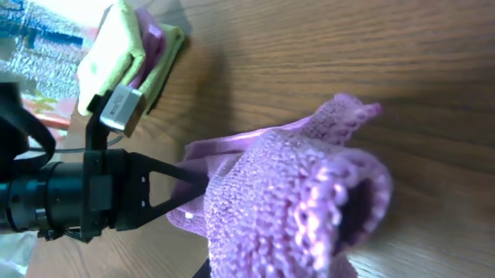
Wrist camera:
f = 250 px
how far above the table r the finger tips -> 10.3 cm
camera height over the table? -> 17.9 cm
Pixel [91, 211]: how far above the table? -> 10.9 cm
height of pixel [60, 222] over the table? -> 11.7 cm
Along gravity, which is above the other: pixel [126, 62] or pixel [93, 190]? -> pixel [93, 190]
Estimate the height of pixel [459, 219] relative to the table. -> 0.0 cm
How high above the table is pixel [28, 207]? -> 13.9 cm
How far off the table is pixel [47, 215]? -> 12.7 cm
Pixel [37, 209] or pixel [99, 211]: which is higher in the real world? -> pixel [37, 209]
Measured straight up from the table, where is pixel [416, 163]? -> 0.0 cm
